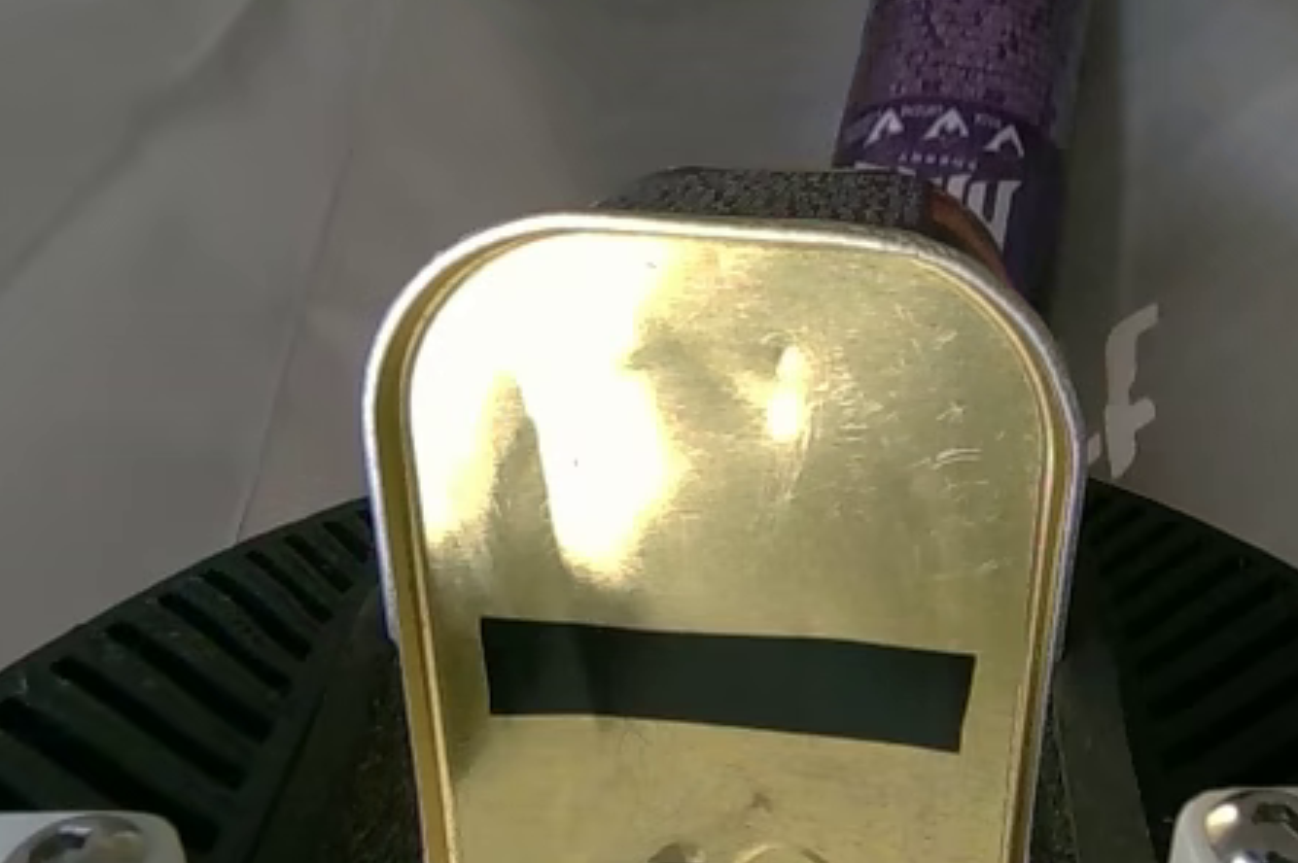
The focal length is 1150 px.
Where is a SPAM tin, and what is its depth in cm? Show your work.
Position in the image: (733, 811)
Edges: (403, 670), (1051, 670)
Size in the image = 1051 - 403 = 648 px
Actual size ≈ 5.3 cm
Distance = focal length × actual size / size in the image = 1150 × 5.3 / 648 = 9.4 cm
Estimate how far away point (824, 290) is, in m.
0.09
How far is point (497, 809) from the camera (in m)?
0.10
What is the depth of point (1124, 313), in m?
0.28
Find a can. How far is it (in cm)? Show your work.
Position in the image: (981, 7)
Edges: (868, 18), (1081, 53)
Size in the image = √((1081 - 868)² + (53 - 18)²) = 216 px
Actual size ≈ 4.9 cm
Distance = focal length × actual size / size in the image = 1150 × 4.9 / 216 = 26.1 cm
